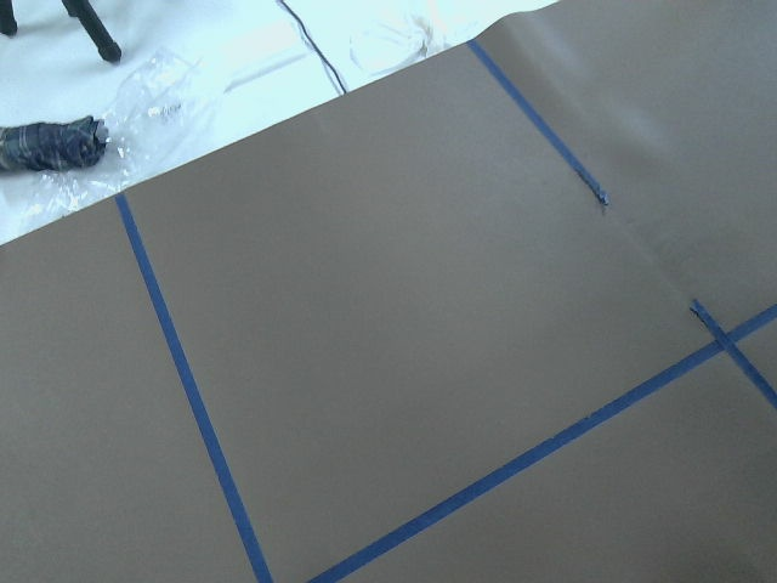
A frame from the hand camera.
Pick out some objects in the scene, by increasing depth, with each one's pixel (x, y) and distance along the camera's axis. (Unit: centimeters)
- blue tape strip: [721, 338]; 45.9 cm
- blue tape strip: [488, 62]; 59.9 cm
- dark plaid fabric roll: [79, 143]; 65.5 cm
- clear plastic bag: [169, 102]; 69.3 cm

